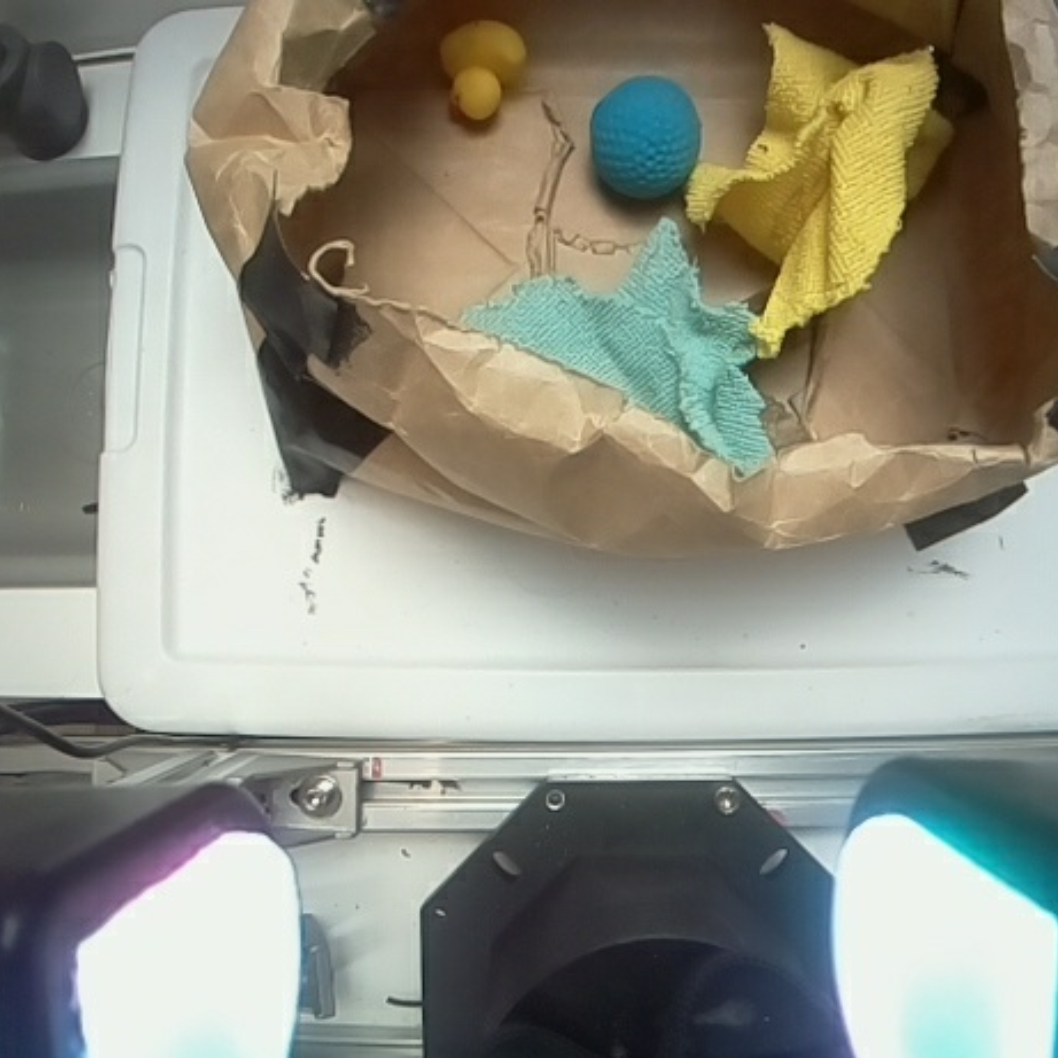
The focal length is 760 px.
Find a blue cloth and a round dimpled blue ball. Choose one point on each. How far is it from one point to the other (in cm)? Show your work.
Blue cloth: at (675, 354), depth ≈ 25.0 cm
Round dimpled blue ball: at (646, 125), depth ≈ 24.9 cm
Offset in the image plane ≈ 7.9 cm
Depth offset = 25.0 - 24.9 = 0.1 cm
Total distance = √(offset in the image plane² + depth offset²) = √(7.9² + 0.1²) = 7.9 cm
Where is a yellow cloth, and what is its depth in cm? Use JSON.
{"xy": [848, 148], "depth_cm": 22.0}
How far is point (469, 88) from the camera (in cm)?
26.6
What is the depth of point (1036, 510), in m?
0.269
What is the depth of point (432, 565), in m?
0.277
